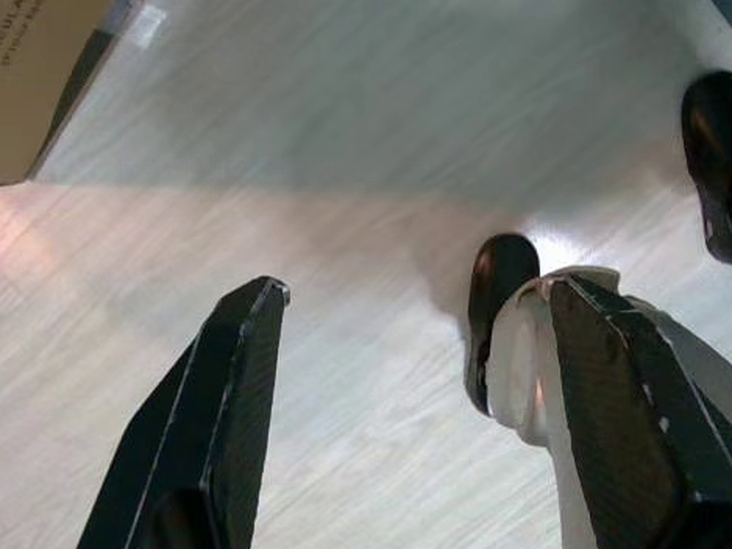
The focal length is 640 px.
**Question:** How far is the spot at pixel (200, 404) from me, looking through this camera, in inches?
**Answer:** Approx. 3.1 inches.

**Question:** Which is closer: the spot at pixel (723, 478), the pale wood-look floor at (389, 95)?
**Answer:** The spot at pixel (723, 478).

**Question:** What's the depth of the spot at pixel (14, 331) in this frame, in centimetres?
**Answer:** Approx. 70.2 centimetres.

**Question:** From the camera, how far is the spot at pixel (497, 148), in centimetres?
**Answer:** Approx. 62.2 centimetres.

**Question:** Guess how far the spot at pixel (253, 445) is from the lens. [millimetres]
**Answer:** Approx. 89 millimetres.

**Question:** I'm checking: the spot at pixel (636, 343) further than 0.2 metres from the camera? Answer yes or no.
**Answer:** No.

